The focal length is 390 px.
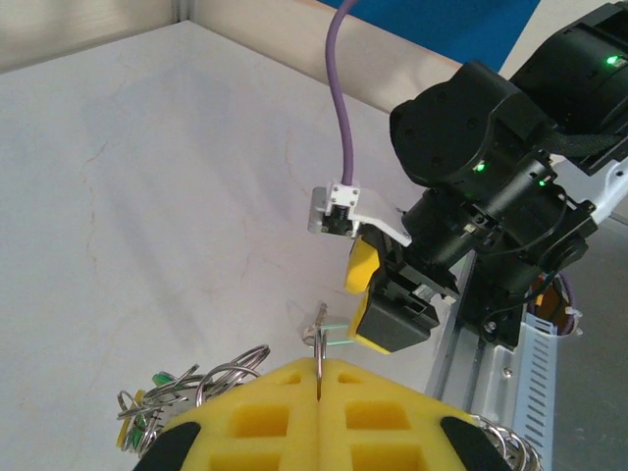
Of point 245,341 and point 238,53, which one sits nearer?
point 245,341

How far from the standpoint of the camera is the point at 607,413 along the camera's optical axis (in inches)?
15.78

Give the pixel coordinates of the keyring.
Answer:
(320, 351)

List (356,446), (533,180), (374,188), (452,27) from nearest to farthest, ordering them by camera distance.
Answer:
(356,446), (533,180), (374,188), (452,27)

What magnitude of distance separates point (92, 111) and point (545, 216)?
0.591 meters

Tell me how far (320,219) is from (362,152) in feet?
1.207

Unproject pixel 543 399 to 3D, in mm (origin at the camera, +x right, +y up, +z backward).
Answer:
(237, -171, -395)

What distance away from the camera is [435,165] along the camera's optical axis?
0.221 metres

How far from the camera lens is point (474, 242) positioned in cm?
28.0

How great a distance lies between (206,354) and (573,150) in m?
0.322

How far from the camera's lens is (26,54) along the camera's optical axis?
61.5 centimetres

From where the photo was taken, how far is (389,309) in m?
0.284

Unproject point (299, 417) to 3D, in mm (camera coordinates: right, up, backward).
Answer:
(-3, -31, -66)

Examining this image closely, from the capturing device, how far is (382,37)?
2.277 ft

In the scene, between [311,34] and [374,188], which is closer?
[374,188]

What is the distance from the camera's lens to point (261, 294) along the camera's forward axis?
40.7 cm

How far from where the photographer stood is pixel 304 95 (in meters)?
0.717

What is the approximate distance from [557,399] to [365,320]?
10.37 inches
